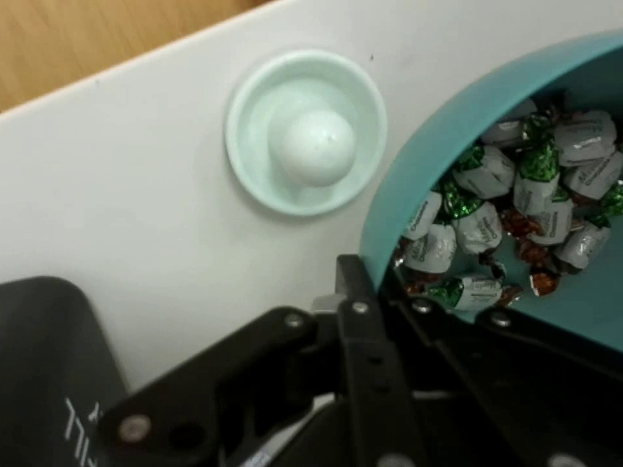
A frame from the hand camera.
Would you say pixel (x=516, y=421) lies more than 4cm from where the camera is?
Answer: yes
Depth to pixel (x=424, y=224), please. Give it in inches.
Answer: 7.2in
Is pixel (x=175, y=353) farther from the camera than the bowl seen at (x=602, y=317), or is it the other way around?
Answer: pixel (x=175, y=353)
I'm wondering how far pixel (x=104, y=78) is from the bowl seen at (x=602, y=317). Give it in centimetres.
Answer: 28.4cm
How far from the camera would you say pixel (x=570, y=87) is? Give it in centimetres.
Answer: 17.6cm
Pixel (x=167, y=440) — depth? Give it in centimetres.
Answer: 8.2cm
